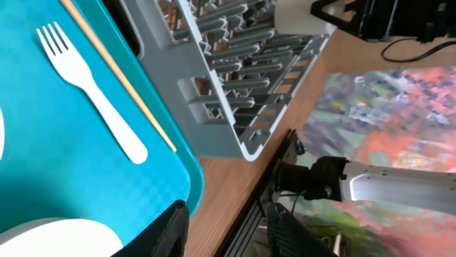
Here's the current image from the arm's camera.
If the end effector travels 30 cm straight along where it's pointed, does it stop short of the fork near x=70, y=65? (Y/N) Answer: N
Distance the end effector must still advance to come level with the chopstick near x=125, y=84 (centimetres)? Round it. Answer: 18
For the fork near x=70, y=65, what's the left/right correction for the gripper (centimetres)? Round it. Count left as positive. Answer: 15
